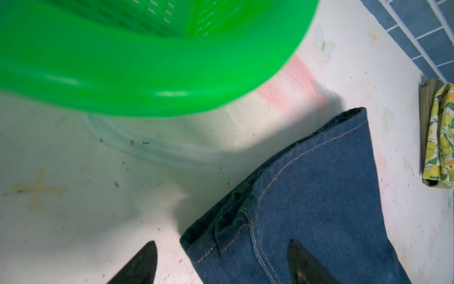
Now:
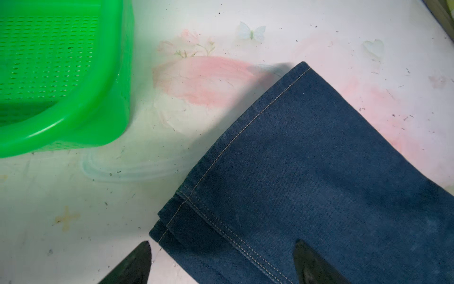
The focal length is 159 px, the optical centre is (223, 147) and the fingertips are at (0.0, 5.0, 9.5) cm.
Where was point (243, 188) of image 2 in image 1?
[282, 213]
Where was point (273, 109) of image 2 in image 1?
[334, 144]
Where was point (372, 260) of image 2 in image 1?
out of view
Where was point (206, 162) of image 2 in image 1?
[267, 178]
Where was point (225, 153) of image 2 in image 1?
[282, 172]
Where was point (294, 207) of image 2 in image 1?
[315, 242]
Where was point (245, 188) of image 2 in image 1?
[284, 213]
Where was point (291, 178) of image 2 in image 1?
[321, 215]
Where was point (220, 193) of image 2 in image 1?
[265, 214]
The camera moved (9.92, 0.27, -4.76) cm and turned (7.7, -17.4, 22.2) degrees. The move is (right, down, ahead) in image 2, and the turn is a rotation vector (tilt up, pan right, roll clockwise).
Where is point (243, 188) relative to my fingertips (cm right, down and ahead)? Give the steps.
Same point in image 1: (282, 213)
Lens distortion: small
Without the rotation = (282, 213) rotated by (-7.7, 17.4, -22.2) degrees = (386, 210)
Parallax in x = 386 - 243 = 143 px
Pixels from centre = 386 - 223 = 163 px
Depth = (focal length × move right - pixels from centre × move ahead) / parallax = (159 × 9.92 - 163 × (-4.76)) / 143 = (1577.28 - (-775.88)) / 143 = 2353.16 / 143 = 16.5 cm
Right of the camera ≈ 2.0 cm
Down from the camera ≈ 4.1 cm
From the fingertips = (right, down, depth) - fingertips = (2.0, 4.1, 16.5) - (0.0, 5.0, 9.5) = (2.0, -0.9, 7.0) cm
Between the fingers? no
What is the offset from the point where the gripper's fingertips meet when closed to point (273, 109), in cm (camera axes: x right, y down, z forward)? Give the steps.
Same point in image 1: (334, 144)
Lens distortion: small
Without the rotation = (334, 144) rotated by (-7.7, 17.4, -22.2) degrees = (415, 101)
Parallax in x = 415 - 273 = 142 px
Pixels from centre = 415 - 223 = 192 px
Depth = (focal length × move right - pixels from centre × move ahead) / parallax = (159 × 9.92 - 192 × (-4.76)) / 142 = (1577.28 - (-913.92)) / 142 = 2491.2 / 142 = 17.5 cm
Right of the camera ≈ 5.5 cm
Down from the camera ≈ -3.9 cm
From the fingertips = (right, down, depth) - fingertips = (5.5, -3.9, 17.5) - (0.0, 5.0, 9.5) = (5.5, -8.9, 8.0) cm
Between the fingers? no
